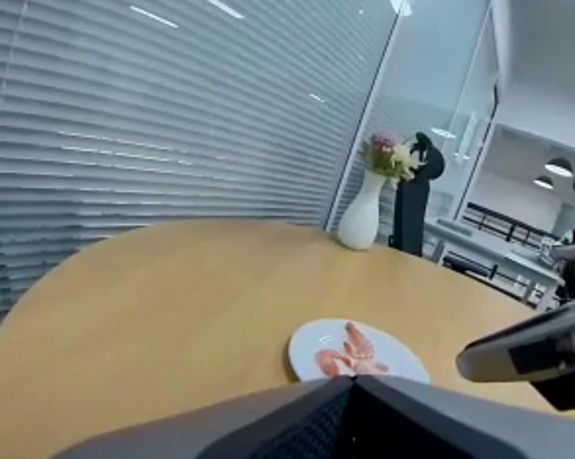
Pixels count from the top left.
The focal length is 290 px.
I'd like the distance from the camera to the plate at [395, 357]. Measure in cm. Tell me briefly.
The camera is separated from the plate at [395, 357] by 29.8 cm.
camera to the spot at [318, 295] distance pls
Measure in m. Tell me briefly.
The z-distance from the camera to the spot at [318, 295] is 0.417 m.
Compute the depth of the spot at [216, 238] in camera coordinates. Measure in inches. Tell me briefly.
The spot at [216, 238] sits 20.3 in from the camera.
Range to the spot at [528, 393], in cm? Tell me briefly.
The spot at [528, 393] appears at a camera distance of 27.2 cm.
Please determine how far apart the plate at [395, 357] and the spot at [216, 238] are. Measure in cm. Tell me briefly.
Between the plate at [395, 357] and the spot at [216, 238], the distance is 34.7 cm.
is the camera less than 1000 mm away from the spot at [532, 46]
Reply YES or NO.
NO.
